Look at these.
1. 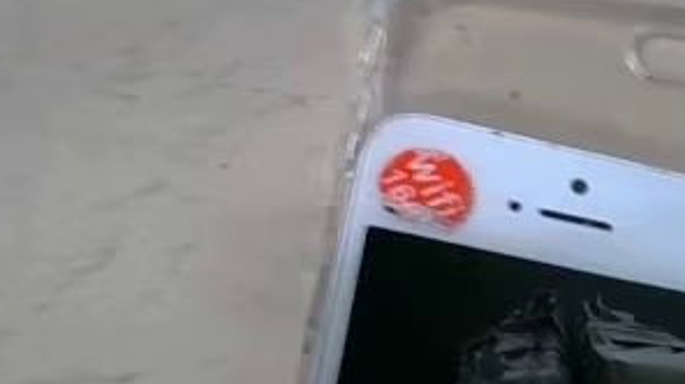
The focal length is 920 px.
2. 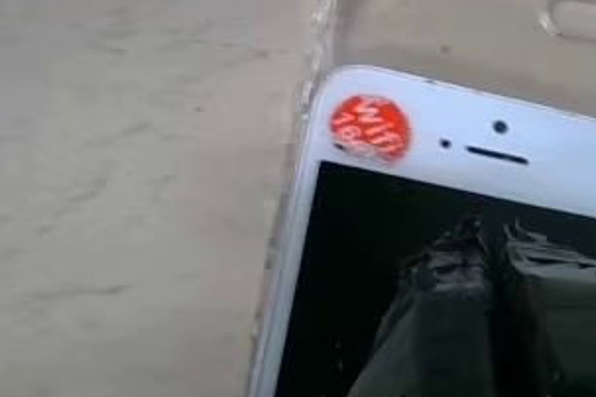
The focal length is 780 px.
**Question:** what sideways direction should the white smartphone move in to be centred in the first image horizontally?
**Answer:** left

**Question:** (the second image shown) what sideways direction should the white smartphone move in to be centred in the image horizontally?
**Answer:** left

